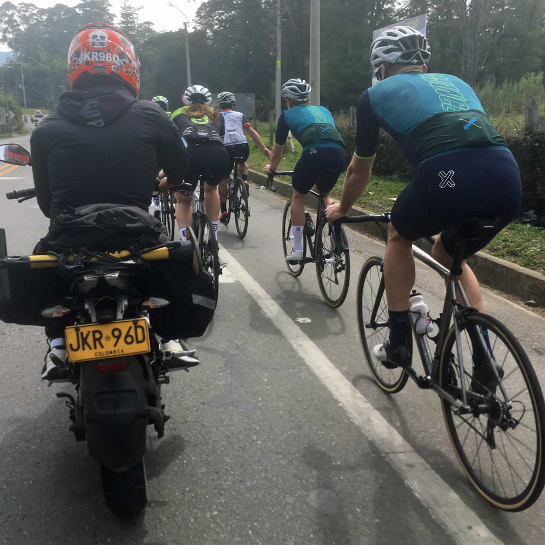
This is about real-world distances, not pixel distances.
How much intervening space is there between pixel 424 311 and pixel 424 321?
0.05 m

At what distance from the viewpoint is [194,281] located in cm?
245

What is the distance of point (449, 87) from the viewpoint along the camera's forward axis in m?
2.72

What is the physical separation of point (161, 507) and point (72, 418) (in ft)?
1.81

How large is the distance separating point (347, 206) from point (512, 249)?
11.6ft

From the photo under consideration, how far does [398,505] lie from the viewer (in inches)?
98.9

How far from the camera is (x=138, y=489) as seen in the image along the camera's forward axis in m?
2.31

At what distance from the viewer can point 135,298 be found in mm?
2408

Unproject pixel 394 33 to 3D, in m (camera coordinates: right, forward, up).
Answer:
(0.62, 2.97, 1.22)

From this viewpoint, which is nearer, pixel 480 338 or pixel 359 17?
pixel 480 338

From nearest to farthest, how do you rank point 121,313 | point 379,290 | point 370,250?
point 121,313
point 379,290
point 370,250

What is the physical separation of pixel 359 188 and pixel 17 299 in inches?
73.4

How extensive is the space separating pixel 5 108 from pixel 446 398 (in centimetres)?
7577

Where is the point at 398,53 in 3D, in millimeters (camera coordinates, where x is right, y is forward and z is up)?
(636, 2945, 1108)

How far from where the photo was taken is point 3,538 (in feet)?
7.54

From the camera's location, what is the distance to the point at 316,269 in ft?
17.9

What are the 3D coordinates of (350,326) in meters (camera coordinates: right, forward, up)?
(0.64, 4.74, -0.44)

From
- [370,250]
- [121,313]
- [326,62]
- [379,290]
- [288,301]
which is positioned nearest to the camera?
[121,313]

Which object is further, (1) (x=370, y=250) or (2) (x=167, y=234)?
(1) (x=370, y=250)

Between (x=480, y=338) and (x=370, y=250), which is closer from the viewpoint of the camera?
(x=480, y=338)

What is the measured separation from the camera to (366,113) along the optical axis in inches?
116

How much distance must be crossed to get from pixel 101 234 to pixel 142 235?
17 centimetres

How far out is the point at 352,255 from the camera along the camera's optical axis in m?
7.15
